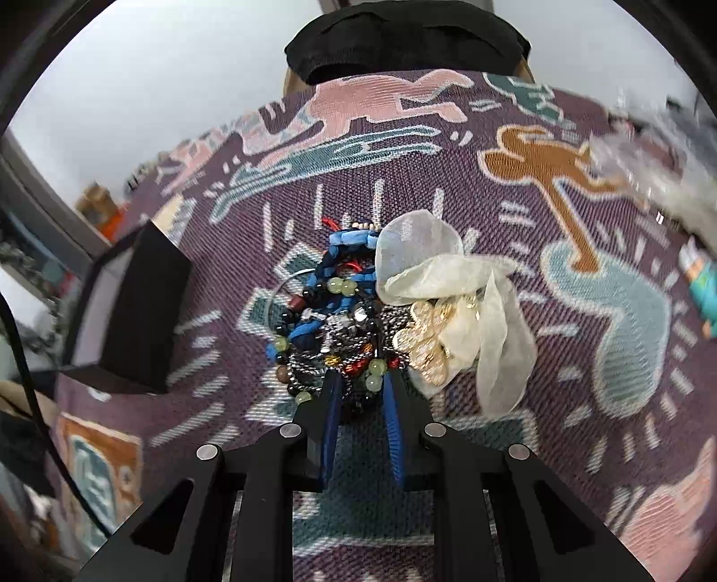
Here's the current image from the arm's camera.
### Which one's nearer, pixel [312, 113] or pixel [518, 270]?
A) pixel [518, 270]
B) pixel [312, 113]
A

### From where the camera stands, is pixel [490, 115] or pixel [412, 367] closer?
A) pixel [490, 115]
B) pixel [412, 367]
B

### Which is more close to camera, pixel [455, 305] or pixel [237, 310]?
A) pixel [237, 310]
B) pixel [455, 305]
B

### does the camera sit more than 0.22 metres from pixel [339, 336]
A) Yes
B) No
B

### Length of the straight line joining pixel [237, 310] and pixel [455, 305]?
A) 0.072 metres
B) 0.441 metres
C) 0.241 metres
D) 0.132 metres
D

